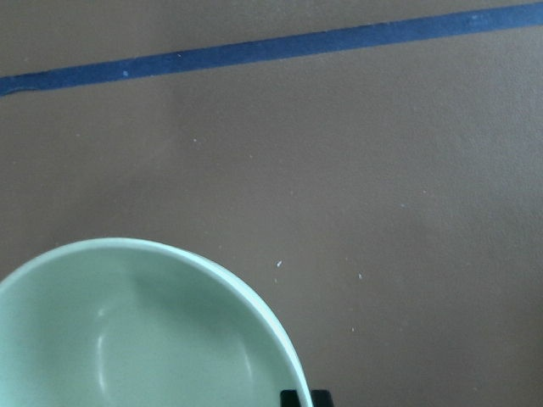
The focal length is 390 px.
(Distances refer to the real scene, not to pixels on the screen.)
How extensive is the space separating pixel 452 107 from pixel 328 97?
5.5cm

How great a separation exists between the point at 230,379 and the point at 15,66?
0.186 meters

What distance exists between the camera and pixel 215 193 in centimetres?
18.6

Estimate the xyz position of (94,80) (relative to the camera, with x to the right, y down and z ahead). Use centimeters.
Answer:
(-8.7, -6.0, 19.2)

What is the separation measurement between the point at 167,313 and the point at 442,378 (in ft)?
0.418

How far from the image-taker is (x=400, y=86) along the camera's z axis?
0.178 metres

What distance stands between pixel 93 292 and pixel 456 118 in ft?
0.593

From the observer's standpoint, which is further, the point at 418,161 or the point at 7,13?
the point at 7,13

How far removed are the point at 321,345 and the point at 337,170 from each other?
80 mm

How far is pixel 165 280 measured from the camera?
0.584 ft

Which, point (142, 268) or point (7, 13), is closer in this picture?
point (142, 268)

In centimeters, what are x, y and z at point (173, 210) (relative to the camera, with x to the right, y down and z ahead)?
(-4.7, 0.4, 18.8)

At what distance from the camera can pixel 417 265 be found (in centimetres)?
17.6

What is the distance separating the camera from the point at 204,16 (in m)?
0.187

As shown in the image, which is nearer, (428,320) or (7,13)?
(428,320)

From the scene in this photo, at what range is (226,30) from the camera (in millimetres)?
186

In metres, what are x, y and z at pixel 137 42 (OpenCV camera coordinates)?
(-0.065, -0.077, 0.190)

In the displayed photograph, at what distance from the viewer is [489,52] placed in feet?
0.571

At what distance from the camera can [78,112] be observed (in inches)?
7.59

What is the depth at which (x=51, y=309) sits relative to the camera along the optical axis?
17.3 centimetres

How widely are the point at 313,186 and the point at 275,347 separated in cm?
7.4
